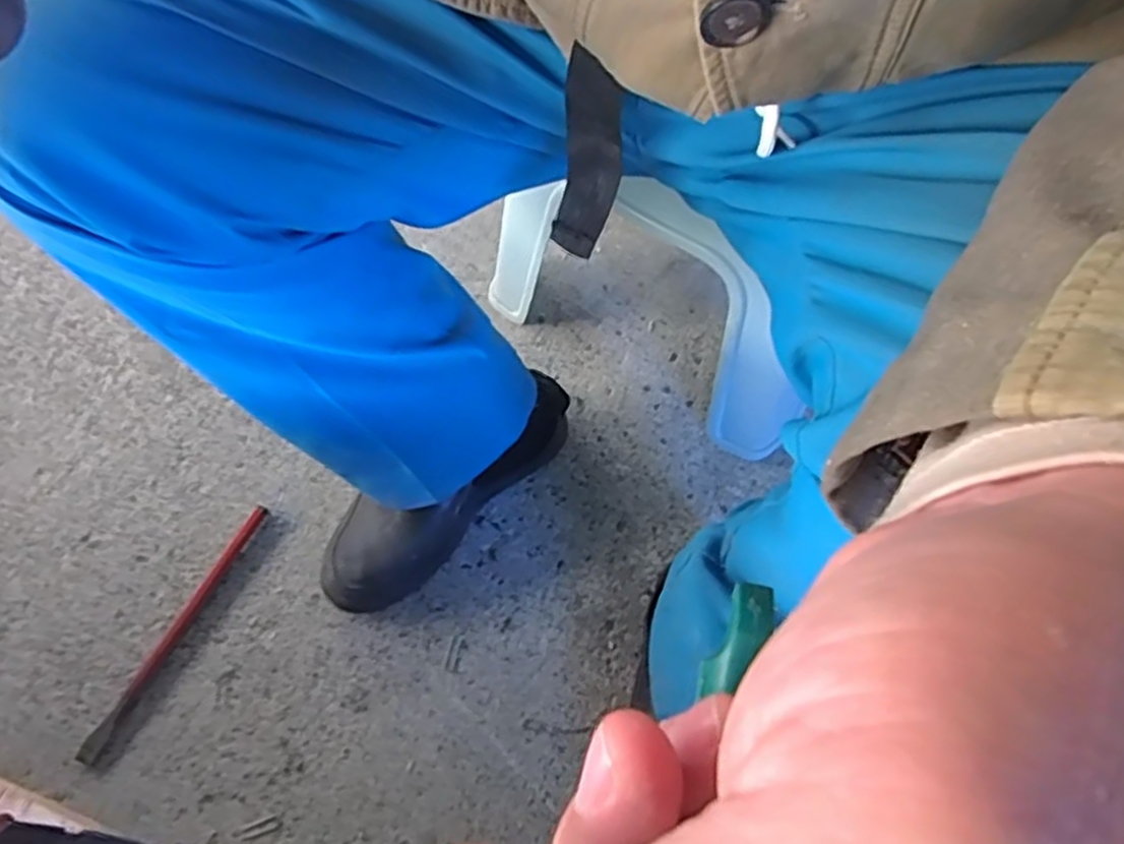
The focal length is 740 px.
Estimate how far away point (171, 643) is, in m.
0.64
